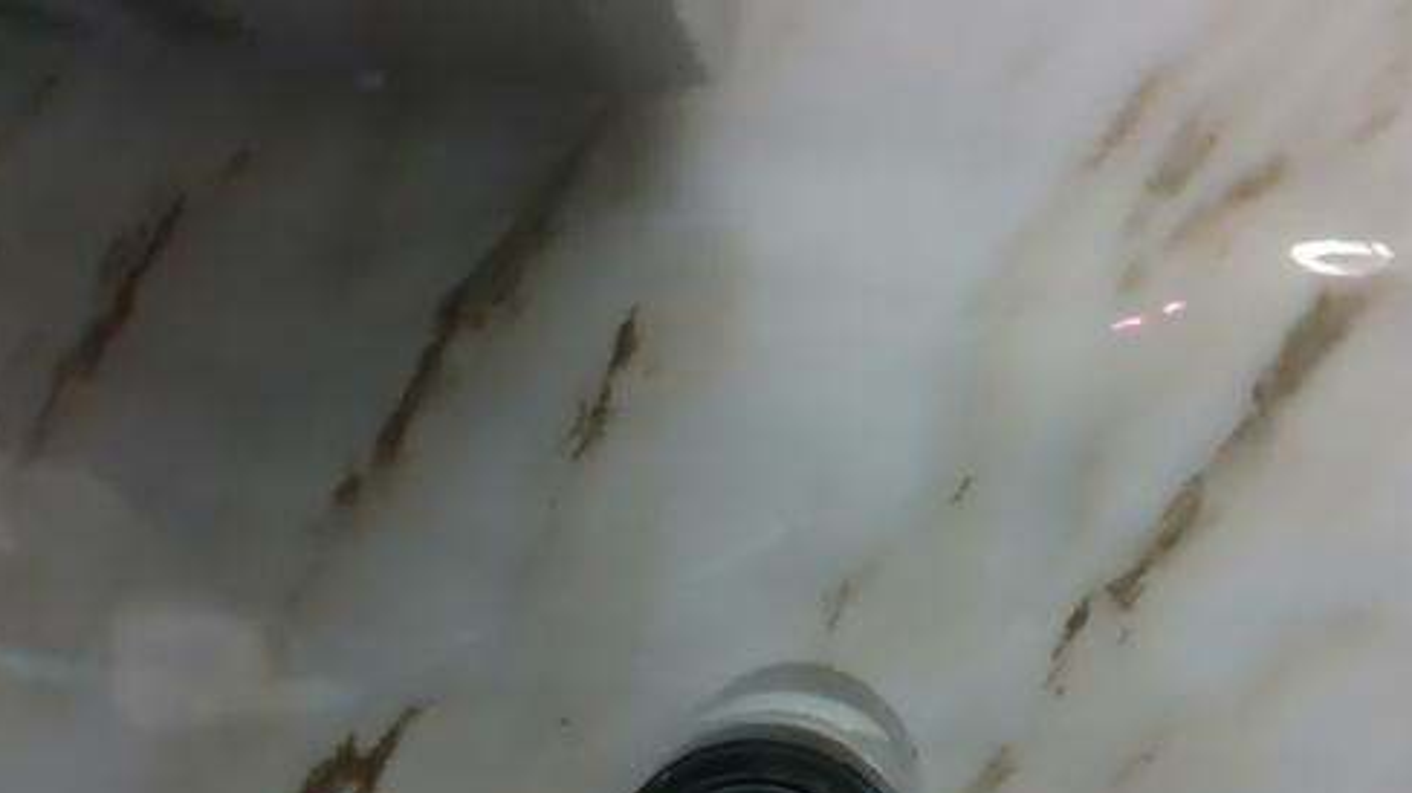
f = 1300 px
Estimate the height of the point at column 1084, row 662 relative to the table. 0.000 meters
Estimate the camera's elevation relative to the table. 0.355 meters
